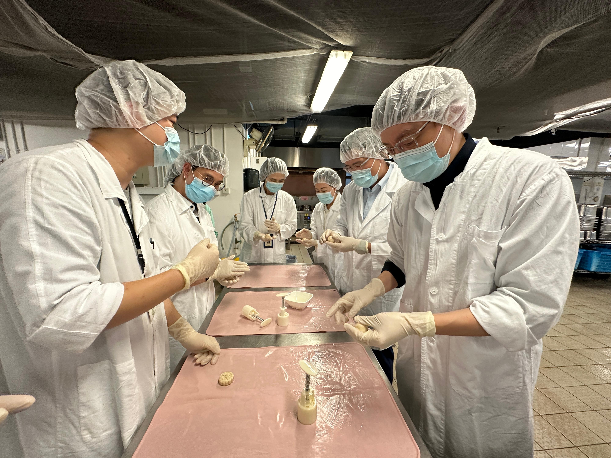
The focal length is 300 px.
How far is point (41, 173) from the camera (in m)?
0.552
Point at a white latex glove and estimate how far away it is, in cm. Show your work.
Location: (392, 327)
Opposite edges: (346, 331), (434, 322)
Apparent span = √((434 − 346)² + (331 − 322)²) = 88 px
True span ≈ 21.2 cm
Depth = focal length × true span ÷ apparent span = 300 × 21.2 ÷ 88 = 72.3 cm
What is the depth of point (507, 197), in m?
0.685
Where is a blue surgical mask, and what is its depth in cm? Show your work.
Location: (423, 162)
Opposite edges: (401, 170), (449, 153)
Apparent span = √((449 − 401)² + (170 − 153)²) = 51 px
True span ≈ 13.3 cm
Depth = focal length × true span ÷ apparent span = 300 × 13.3 ÷ 51 = 78.2 cm
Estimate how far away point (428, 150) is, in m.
0.769
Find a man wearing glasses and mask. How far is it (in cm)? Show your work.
Location: (365, 228)
Opposite edges: (362, 129), (391, 382)
Apparent span = √((391 − 362)² + (382 − 129)²) = 255 px
True span ≈ 120.0 cm
Depth = focal length × true span ÷ apparent span = 300 × 120.0 ÷ 255 = 141.2 cm
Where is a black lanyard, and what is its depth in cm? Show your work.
Location: (133, 234)
Opposite edges: (121, 199), (143, 274)
Apparent span = √((143 − 121)² + (274 − 199)²) = 78 px
True span ≈ 19.6 cm
Depth = focal length × true span ÷ apparent span = 300 × 19.6 ÷ 78 = 75.4 cm
